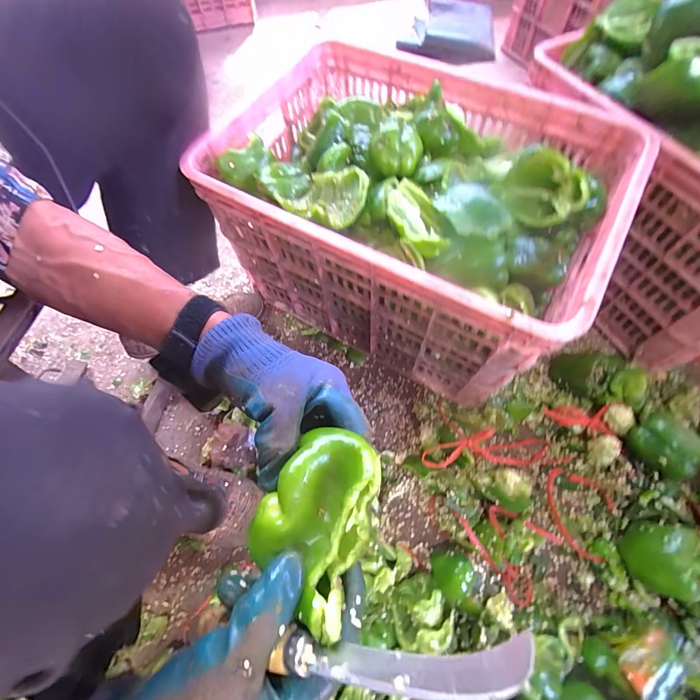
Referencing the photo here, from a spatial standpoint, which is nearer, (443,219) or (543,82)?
(443,219)

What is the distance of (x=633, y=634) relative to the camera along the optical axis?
0.408 meters

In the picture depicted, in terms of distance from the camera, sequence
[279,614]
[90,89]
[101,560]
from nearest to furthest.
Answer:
[101,560] → [279,614] → [90,89]

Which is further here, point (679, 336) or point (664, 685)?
point (679, 336)

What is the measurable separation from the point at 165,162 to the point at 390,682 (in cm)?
52.3

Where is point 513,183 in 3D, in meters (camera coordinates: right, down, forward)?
(0.209, -0.213, 0.439)

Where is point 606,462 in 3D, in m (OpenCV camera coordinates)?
(0.380, 0.166, 0.507)

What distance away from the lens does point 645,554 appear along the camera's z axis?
426 mm

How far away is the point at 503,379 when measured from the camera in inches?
18.66

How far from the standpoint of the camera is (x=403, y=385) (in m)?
0.613

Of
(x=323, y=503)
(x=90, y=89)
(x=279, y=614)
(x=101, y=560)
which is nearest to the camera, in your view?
(x=101, y=560)

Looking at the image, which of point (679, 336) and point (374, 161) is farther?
point (679, 336)

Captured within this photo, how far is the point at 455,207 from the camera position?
40.4 centimetres

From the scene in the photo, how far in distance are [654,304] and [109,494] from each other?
717mm

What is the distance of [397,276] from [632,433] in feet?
1.405

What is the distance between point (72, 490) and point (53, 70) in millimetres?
470

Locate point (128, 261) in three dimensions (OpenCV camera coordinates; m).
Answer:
(-0.177, -0.071, 0.274)

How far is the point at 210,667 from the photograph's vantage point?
16.8cm

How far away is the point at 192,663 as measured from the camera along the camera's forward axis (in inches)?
6.82

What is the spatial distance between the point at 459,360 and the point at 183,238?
0.451 meters

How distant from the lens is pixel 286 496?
0.207 metres

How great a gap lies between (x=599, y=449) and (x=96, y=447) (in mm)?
613

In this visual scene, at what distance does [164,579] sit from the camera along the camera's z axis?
493 mm
